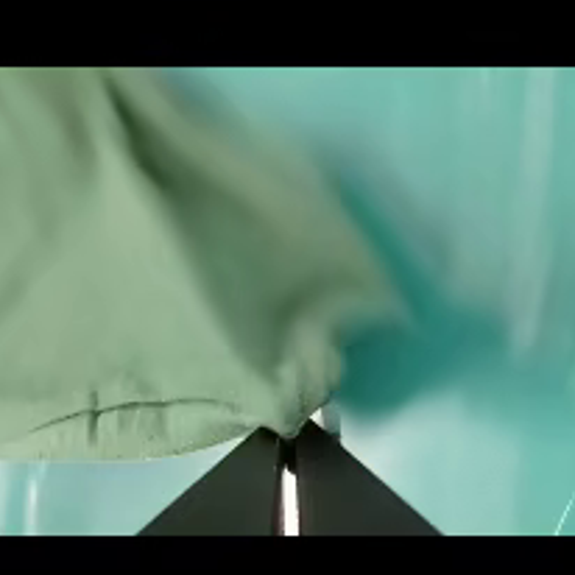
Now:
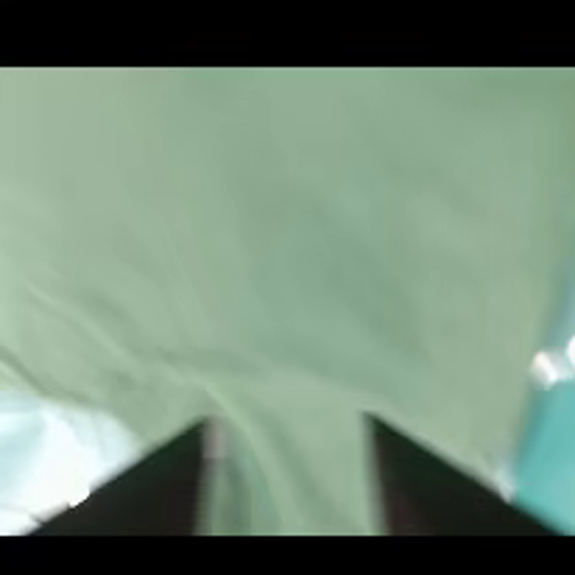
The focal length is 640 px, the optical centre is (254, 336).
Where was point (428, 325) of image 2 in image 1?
out of view
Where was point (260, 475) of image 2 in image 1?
out of view
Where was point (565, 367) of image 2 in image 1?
out of view
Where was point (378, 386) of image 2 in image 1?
out of view
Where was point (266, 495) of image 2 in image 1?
out of view
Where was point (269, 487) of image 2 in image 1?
out of view
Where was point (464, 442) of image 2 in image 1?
out of view
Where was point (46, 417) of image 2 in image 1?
out of view
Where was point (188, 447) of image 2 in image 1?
on the gripper
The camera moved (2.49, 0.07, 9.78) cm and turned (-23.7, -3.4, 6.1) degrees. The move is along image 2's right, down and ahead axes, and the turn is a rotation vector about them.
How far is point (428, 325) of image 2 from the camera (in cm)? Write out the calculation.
Match in image 1: out of view, so can't triangulate
Depth ~ 29.1 cm
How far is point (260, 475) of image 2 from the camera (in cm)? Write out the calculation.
Match in image 1: out of view, so can't triangulate
Depth ~ 37.9 cm
